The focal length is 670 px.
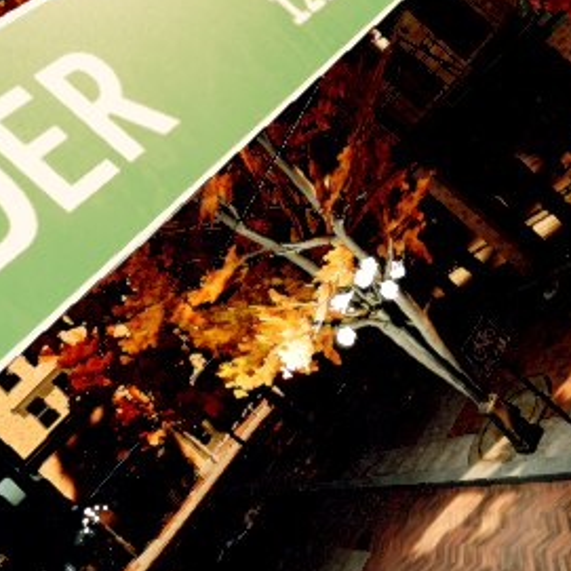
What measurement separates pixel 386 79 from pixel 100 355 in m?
31.0

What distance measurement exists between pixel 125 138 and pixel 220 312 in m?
10.3

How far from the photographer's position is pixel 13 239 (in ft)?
3.84

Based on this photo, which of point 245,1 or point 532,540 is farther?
point 532,540

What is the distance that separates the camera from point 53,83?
125cm

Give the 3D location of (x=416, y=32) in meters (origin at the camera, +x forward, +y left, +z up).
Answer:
(11.03, -2.28, 4.45)

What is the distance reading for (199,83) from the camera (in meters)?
1.32

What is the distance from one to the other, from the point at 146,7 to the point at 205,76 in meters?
0.19

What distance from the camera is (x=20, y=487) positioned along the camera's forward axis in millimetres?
52508

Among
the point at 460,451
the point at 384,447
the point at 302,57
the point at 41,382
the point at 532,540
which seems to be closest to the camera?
the point at 302,57

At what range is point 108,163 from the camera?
124 cm

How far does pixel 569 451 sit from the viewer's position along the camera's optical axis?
864cm

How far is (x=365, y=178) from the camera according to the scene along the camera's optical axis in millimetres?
10717

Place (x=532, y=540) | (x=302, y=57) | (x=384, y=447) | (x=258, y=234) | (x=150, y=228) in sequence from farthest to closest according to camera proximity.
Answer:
1. (x=384, y=447)
2. (x=258, y=234)
3. (x=532, y=540)
4. (x=302, y=57)
5. (x=150, y=228)

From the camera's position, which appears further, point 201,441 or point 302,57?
point 201,441

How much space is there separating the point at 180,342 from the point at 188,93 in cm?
1457

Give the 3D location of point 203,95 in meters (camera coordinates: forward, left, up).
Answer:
(1.32, 0.16, 0.38)

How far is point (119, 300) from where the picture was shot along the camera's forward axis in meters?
18.1

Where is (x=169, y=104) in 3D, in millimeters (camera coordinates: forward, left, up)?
(1297, 220, 356)

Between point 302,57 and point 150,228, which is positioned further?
point 302,57

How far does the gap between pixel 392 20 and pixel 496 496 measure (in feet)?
25.2

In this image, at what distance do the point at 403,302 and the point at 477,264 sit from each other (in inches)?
223

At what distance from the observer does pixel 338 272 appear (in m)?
9.49
